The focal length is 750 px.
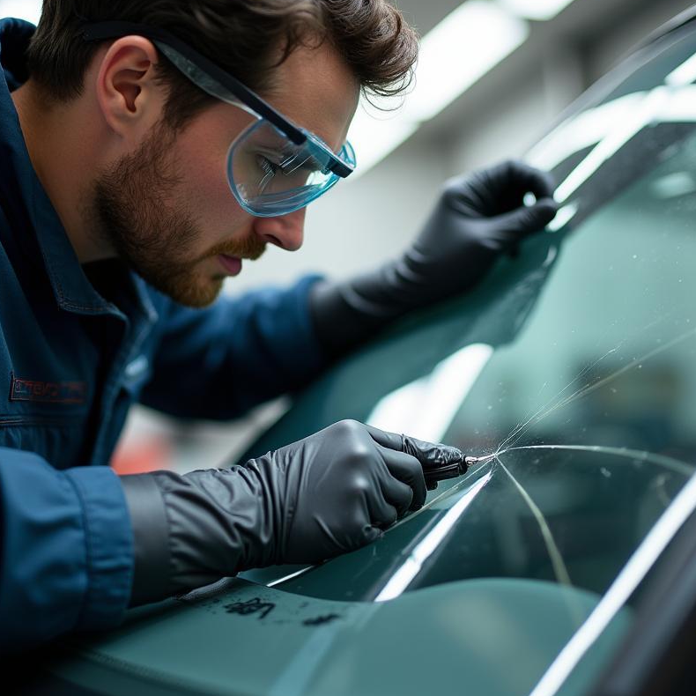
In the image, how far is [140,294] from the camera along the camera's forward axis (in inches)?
52.0

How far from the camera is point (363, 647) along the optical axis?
59 centimetres

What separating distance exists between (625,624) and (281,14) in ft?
2.82

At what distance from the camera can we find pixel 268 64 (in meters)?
1.03

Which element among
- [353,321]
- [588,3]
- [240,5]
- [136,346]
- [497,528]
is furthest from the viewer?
[588,3]

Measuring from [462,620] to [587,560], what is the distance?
0.37ft

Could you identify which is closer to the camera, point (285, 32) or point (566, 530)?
point (566, 530)

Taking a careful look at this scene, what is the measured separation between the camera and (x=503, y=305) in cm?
116

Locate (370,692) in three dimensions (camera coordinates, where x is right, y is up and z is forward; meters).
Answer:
(0.02, -0.25, 0.54)

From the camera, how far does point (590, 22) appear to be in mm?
3931

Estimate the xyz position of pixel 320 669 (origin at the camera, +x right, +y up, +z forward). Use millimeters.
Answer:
(-22, -250, 577)

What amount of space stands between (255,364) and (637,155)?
2.94 ft

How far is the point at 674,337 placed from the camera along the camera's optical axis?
827mm

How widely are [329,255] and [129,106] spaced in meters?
4.37

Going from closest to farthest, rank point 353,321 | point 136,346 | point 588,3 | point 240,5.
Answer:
point 240,5 < point 136,346 < point 353,321 < point 588,3

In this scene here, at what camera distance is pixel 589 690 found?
1.61 feet

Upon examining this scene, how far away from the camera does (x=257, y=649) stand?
0.63 metres

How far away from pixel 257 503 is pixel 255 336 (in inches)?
34.7

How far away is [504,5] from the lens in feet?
11.9

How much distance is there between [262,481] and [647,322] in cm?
49

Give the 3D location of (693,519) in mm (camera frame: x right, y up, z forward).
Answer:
(260, -129, 561)

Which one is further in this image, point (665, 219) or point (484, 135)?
point (484, 135)

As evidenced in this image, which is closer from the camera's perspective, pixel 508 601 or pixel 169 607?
pixel 508 601
